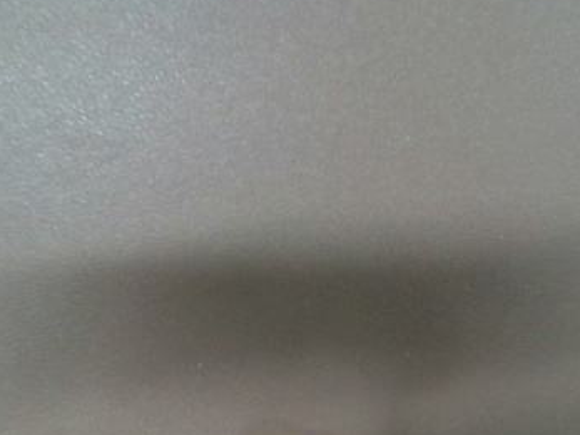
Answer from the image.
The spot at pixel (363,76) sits 14.6 cm from the camera.
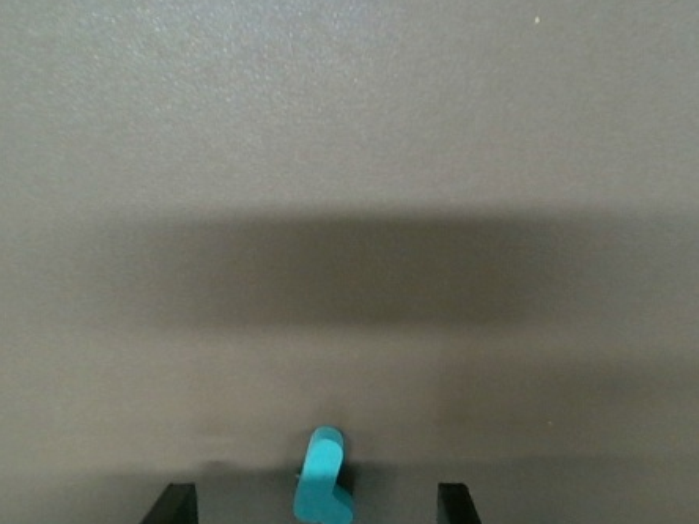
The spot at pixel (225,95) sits 14.8 cm from the camera.
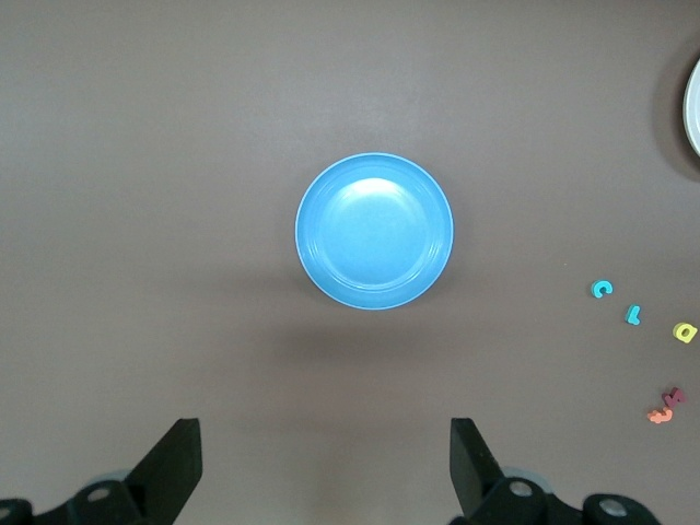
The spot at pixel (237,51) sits 51.4 cm from the camera.
